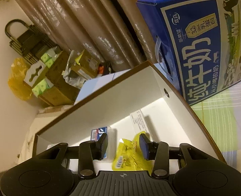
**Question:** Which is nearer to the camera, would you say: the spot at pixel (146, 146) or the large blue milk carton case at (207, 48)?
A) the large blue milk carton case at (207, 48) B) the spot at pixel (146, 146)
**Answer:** B) the spot at pixel (146, 146)

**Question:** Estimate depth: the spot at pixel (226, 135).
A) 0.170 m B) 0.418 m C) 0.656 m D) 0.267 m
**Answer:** A) 0.170 m

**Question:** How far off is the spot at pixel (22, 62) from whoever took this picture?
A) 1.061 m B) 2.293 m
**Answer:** A) 1.061 m

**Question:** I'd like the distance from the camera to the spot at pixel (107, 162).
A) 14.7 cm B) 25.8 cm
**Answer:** B) 25.8 cm

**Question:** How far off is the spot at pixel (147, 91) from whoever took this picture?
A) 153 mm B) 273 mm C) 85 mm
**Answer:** B) 273 mm

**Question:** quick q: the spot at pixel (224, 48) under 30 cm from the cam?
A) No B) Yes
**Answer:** B) Yes

